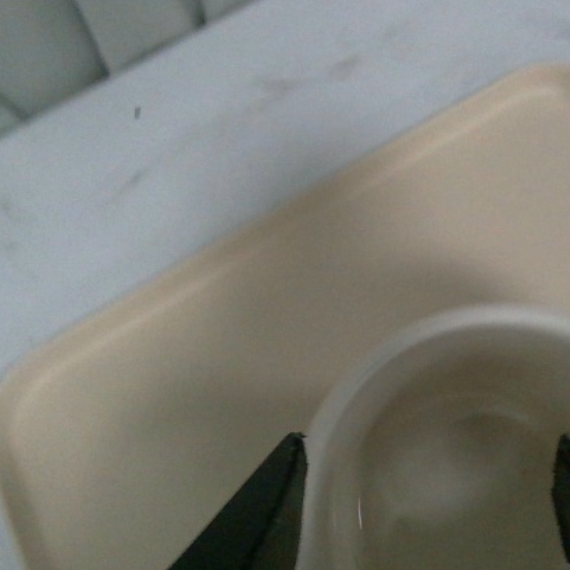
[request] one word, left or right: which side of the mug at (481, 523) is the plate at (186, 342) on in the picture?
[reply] left
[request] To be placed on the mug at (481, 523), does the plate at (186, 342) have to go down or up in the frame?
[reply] down
